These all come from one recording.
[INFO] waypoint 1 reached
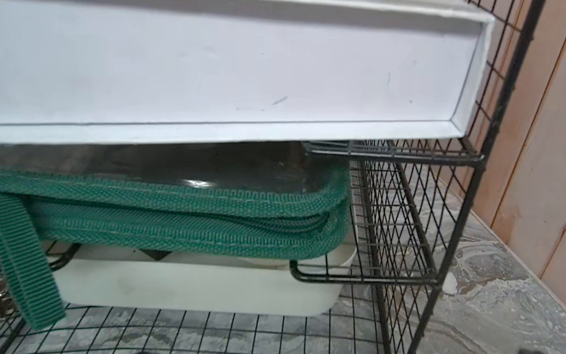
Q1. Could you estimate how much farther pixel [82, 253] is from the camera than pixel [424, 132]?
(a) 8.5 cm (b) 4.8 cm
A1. a

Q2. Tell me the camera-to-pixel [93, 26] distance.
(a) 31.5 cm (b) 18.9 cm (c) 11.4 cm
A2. c

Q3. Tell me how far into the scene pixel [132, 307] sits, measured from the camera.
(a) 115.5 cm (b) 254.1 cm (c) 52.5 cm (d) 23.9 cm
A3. d

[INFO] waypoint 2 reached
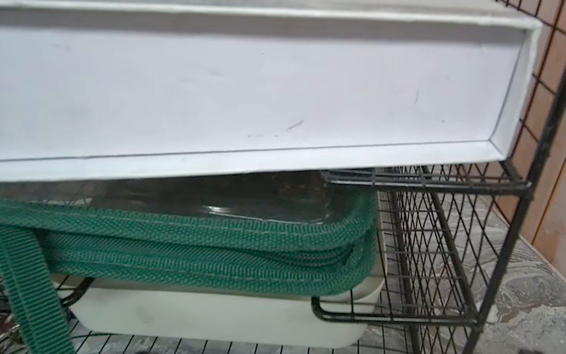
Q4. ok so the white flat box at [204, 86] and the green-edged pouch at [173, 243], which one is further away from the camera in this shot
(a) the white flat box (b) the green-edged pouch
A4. b

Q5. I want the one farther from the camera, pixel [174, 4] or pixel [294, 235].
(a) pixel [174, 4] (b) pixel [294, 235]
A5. b

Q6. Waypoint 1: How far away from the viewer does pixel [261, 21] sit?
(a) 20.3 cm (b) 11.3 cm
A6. b

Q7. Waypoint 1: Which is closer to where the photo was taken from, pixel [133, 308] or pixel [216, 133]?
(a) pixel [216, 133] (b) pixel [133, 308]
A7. a

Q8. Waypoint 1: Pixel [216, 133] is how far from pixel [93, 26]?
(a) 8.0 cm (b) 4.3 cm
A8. b

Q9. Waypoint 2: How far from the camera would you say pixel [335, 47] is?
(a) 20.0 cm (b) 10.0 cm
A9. b

